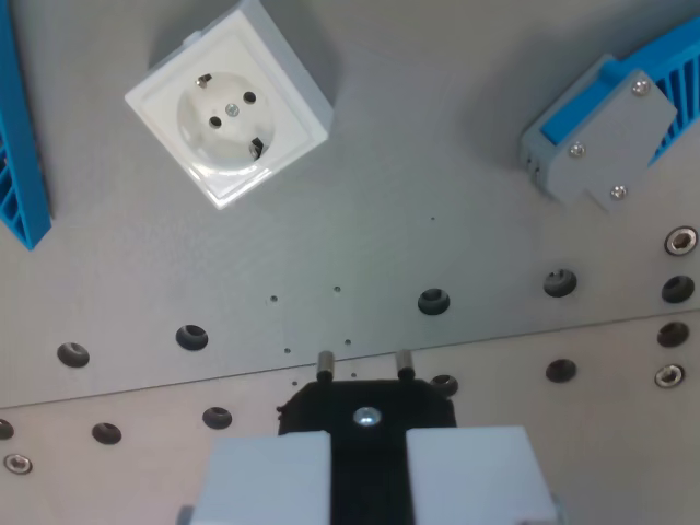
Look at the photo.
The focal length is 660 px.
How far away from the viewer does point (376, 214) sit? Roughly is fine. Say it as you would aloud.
thirty-five centimetres

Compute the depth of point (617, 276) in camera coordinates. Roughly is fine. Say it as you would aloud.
thirty-eight centimetres

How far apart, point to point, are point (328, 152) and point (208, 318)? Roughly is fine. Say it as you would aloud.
twelve centimetres

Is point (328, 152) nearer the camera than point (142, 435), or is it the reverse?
point (328, 152)

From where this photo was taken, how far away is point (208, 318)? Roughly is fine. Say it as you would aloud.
thirty-eight centimetres

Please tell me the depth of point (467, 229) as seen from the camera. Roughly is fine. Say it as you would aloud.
thirty-six centimetres

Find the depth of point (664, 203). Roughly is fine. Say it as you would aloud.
thirty-six centimetres

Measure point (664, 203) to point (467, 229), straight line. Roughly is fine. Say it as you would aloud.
ten centimetres

